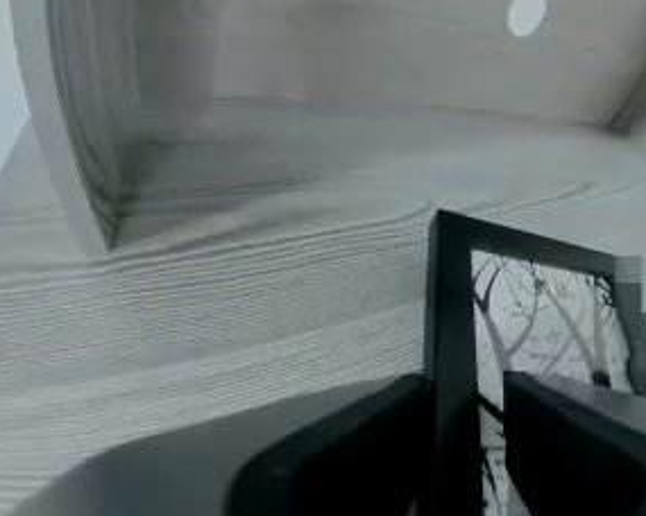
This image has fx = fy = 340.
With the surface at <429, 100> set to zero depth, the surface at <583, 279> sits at -16.3 cm.
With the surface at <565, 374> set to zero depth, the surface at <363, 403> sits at -2.0 cm.
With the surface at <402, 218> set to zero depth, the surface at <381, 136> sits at 5.4 cm.
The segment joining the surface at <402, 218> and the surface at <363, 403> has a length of 12.0 cm.
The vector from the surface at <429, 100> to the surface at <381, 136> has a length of 8.8 cm.
